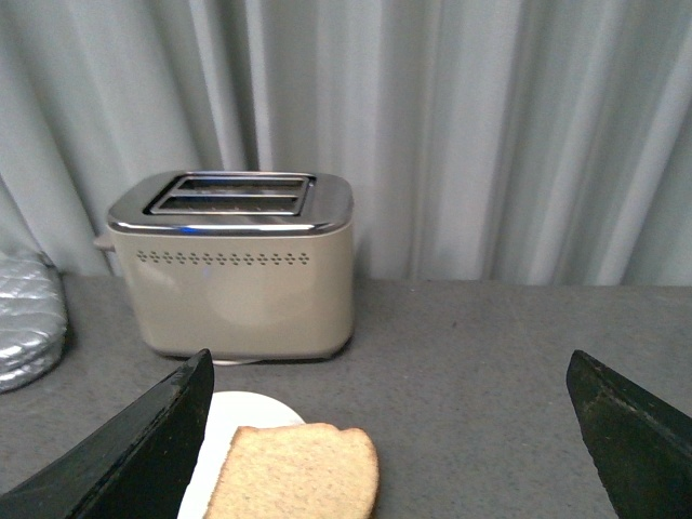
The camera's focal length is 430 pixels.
between the plate @ (234, 410) and the bread, the one farther from the fingertips is the plate.
Relative to the gripper, the toaster is on the left.
In image terms, the vertical direction the toaster must move to reach the bread is down.
